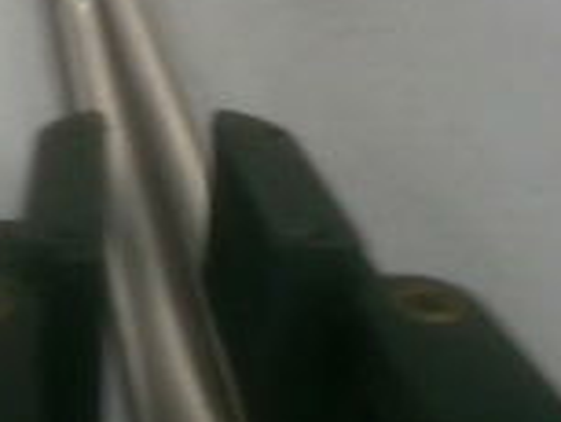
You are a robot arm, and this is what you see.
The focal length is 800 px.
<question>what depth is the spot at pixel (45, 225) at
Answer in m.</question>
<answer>0.077 meters</answer>
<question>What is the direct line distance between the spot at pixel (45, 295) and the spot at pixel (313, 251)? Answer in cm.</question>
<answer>2.5 centimeters</answer>
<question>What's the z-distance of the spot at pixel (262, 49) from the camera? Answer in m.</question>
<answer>0.146 meters</answer>
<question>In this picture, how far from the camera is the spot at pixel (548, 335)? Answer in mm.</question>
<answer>160 millimeters</answer>
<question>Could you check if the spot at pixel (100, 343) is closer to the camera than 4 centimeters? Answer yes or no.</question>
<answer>no</answer>
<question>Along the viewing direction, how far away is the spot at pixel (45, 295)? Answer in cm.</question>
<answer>7.3 centimeters</answer>
